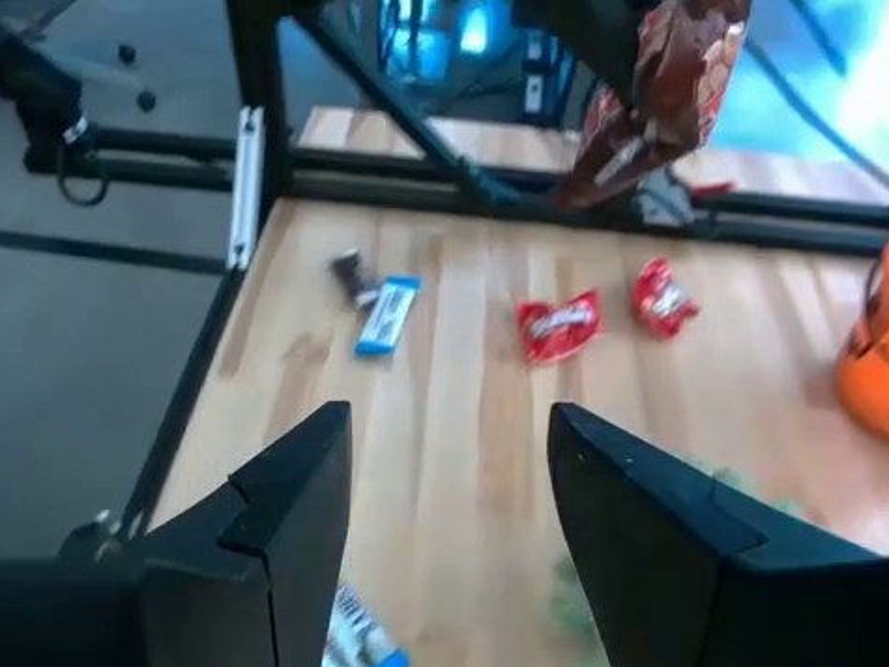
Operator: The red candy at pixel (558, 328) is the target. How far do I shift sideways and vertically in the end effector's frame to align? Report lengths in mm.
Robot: 121 mm to the right / 130 mm down
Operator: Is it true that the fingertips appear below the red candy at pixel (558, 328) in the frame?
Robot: yes
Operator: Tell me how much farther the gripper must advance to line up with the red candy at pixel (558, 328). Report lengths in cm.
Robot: around 41.1 cm
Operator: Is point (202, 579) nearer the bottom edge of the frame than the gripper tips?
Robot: yes
